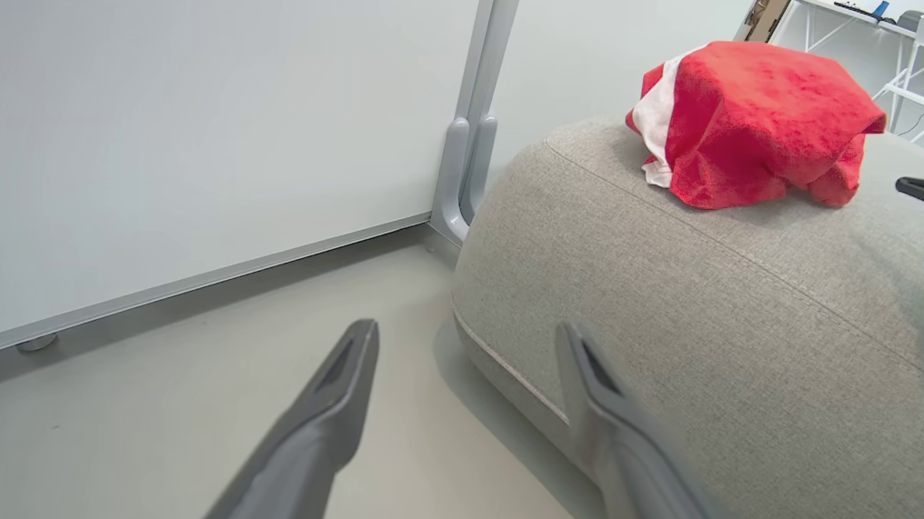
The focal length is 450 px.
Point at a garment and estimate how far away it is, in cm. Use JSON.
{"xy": [754, 117], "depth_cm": 29.2}
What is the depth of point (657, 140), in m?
0.348
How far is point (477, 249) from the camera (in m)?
0.463
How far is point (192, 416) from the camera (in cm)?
46.9
